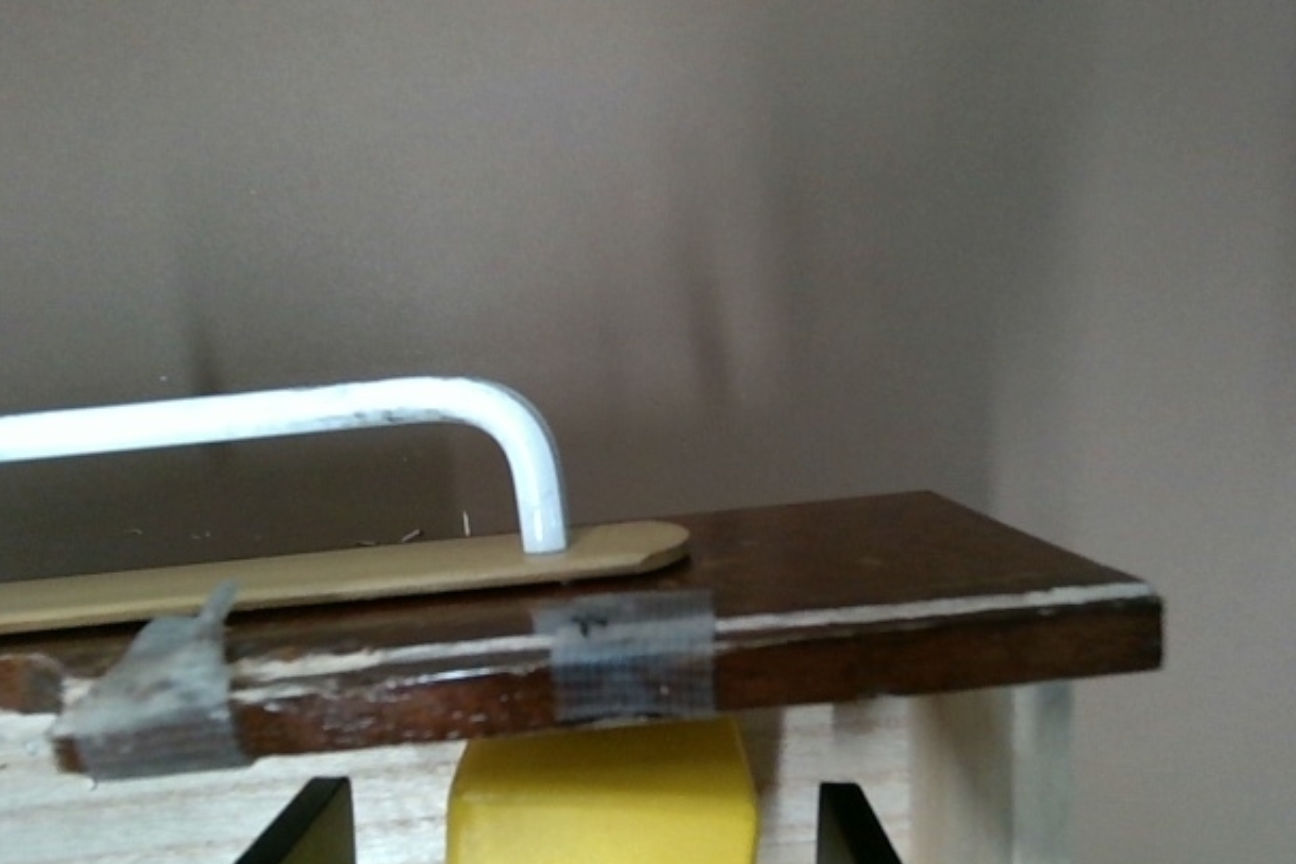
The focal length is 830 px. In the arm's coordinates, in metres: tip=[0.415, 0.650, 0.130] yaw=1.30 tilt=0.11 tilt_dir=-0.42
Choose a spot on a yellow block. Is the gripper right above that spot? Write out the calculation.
Yellow block: at (603, 843)
Going straight down, the gripper lands at: (593, 805)
Gap right in the picture ≈ 0.003 m
Gap up in the picture ≈ 0.010 m, ignoring height (the point only appears below the landing spot because of the viewpoint)
Picture right, in the arm's axes = (cos(yaw), sin(yaw)) = (cos(1.30), sin(1.30)) = (0.267, 0.964)
Picture up, in the arm's axes = (-sin(yaw), cos(yaw)) = (-0.964, 0.267)
Move = gap right × picture right + gap up × picture up = 0.003 × (0.267, 0.964) + 0.010 × (-0.964, 0.267) = (-0.009, 0.006) m
Target = tip + move = (0.415, 0.650) + (-0.009, 0.006) = (0.406, 0.656) m
Length of the move = √((-0.009)² + 0.006²) = 0.011 m
Lined up (within 0.02 m)? 0.011 < 0.02, so yes
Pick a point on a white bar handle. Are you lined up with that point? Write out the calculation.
White bar handle: at (494, 407)
Going straight down, the gripper lands at: (593, 805)
Gap right in the picture ≈ -0.013 m
Gap up in the picture ≈ 0.080 m
Picture right, in the arm's axes = (cos(yaw), sin(yaw)) = (cos(1.30), sin(1.30)) = (0.267, 0.964)
Picture up, in the arm's axes = (-sin(yaw), cos(yaw)) = (-0.964, 0.267)
Move = gap right × picture right + gap up × picture up = -0.013 × (0.267, 0.964) + 0.080 × (-0.964, 0.267) = (-0.081, 0.009) m
Target = tip + move = (0.415, 0.650) + (-0.081, 0.009) = (0.334, 0.659) m
Length of the move = √((-0.081)² + 0.009²) = 0.081 m
Lined up (within 0.02 m)? 0.081 ≥ 0.02, so no
